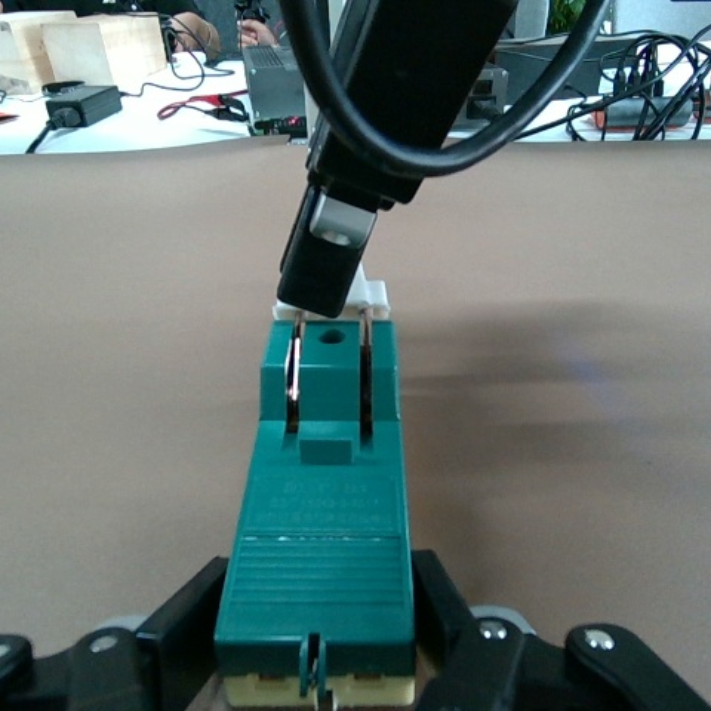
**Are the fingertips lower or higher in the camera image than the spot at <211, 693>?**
In the camera image, the fingertips appear higher than the spot at <211, 693>.

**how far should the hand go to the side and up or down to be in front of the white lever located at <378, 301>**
Centering the claw on the white lever located at <378, 301> means moving it 0.02 m right and 0.08 m up.

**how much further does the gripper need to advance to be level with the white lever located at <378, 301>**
For the fingertips to be even with the white lever located at <378, 301>, the arm must advance 0.04 m.

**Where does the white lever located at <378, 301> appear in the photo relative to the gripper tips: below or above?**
In the photo, the white lever located at <378, 301> is above the gripper tips.

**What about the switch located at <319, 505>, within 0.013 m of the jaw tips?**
No.

